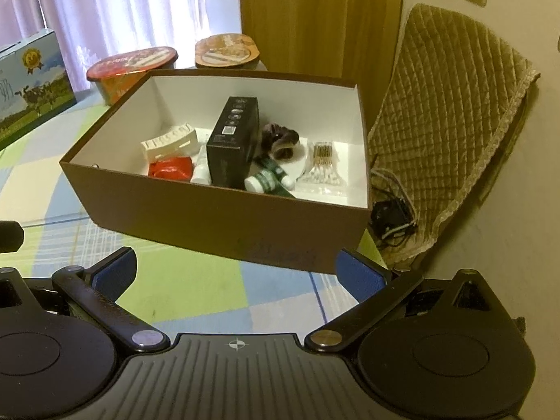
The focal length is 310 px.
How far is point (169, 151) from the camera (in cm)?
44.8
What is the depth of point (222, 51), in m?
0.578
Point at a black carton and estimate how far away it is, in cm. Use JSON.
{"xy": [235, 144], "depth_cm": 36.8}
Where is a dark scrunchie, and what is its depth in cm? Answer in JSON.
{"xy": [280, 140], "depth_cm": 43.7}
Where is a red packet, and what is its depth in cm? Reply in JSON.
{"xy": [172, 168], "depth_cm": 42.5}
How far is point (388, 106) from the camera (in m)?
0.808
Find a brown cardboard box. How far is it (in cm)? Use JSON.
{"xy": [221, 221], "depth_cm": 29.5}
